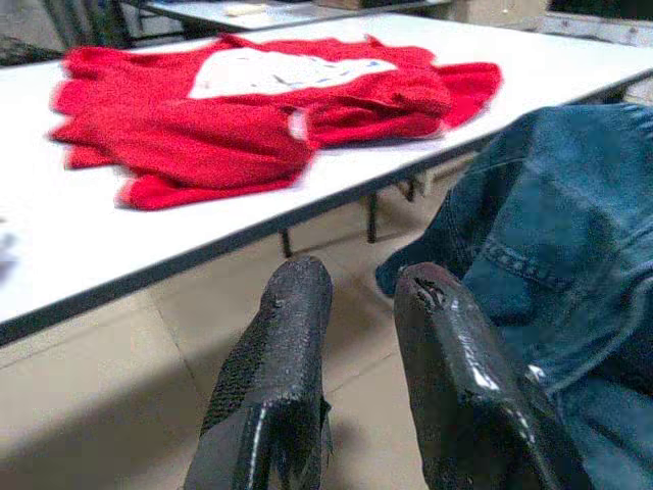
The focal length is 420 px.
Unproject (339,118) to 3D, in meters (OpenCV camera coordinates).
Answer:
(0.010, -0.129, 0.406)

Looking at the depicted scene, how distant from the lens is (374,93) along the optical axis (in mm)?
446

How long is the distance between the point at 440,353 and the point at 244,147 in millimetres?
293

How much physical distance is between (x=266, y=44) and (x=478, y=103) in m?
0.407

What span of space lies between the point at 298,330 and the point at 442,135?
38.4cm

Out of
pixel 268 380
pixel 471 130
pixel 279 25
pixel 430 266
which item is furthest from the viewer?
pixel 279 25

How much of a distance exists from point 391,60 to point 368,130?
0.635 feet

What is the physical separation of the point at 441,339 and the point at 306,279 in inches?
1.18

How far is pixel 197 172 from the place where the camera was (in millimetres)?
326

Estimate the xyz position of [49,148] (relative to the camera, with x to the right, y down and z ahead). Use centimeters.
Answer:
(-29.5, -10.7, 43.2)

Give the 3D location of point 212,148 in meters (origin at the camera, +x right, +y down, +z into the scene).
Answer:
(-0.094, -0.082, 0.333)

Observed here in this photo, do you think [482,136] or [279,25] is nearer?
[482,136]

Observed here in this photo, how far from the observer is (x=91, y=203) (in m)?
0.330

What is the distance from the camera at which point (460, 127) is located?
43.2cm

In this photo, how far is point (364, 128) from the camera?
1.308 feet

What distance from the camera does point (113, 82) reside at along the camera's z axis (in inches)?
20.48

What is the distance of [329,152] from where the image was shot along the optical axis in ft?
1.271

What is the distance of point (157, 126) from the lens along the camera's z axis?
0.353 metres

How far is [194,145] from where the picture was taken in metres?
0.336

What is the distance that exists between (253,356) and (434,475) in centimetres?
3.7

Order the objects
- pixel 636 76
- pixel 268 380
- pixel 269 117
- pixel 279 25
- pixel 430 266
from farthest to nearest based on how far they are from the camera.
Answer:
1. pixel 279 25
2. pixel 636 76
3. pixel 269 117
4. pixel 430 266
5. pixel 268 380

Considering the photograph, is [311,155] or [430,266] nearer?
[430,266]

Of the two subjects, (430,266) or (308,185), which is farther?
(308,185)
